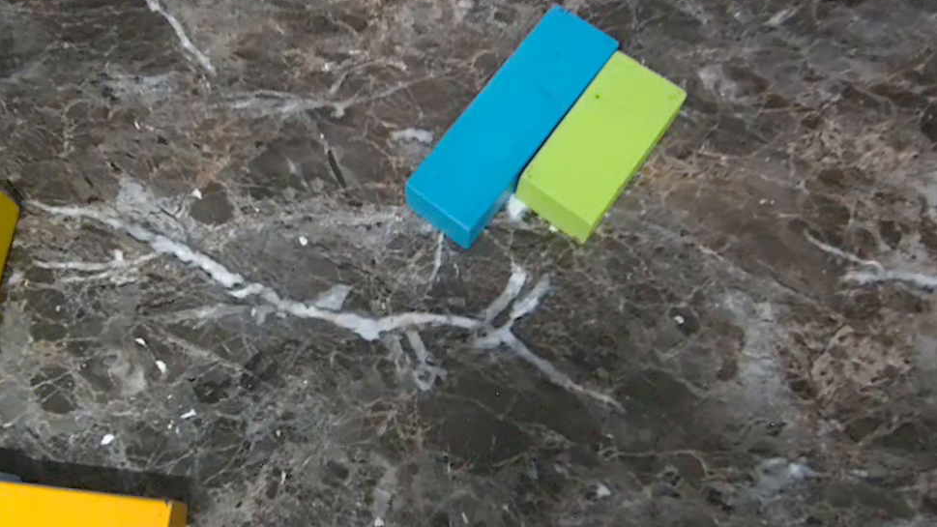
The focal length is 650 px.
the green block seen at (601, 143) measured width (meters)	0.031
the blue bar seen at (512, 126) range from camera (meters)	0.234
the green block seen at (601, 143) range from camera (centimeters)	22.9
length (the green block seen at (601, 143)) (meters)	0.065
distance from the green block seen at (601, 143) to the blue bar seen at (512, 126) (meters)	0.032
